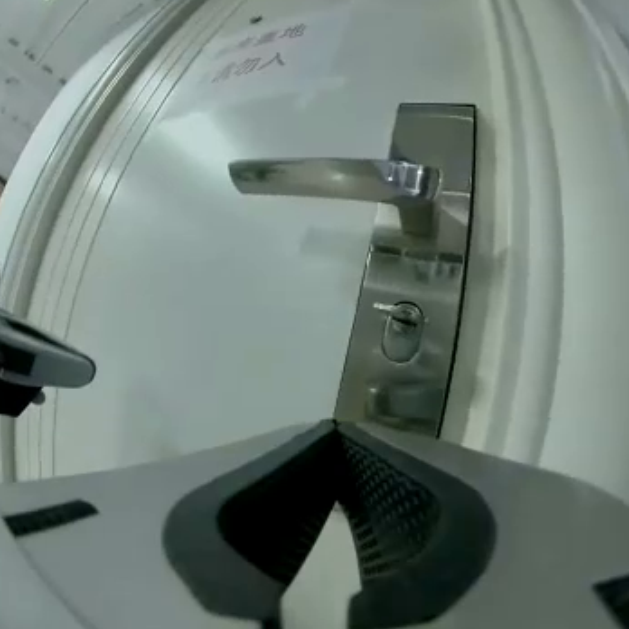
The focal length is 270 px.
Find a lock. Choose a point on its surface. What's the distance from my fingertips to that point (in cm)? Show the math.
Where the fingertips would meet: at (321, 424), depth ~ 10.7 cm
Lock: at (403, 319), depth ~ 17.7 cm
Forward = object depth - fingertip depth = 17.7 - 10.7 = 7.0 cm
Right of the fingertips ~ 5.0 cm
Down from the fingertips ~ -3.8 cm
Total distance = sqrt(forward**2 + right**2 + down**2) = sqrt(7.0**2 + 5.0**2 + (-3.8)**2) = 9.4 cm
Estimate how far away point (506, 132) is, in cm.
19.2
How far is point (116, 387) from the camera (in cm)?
25.7
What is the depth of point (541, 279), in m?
0.14
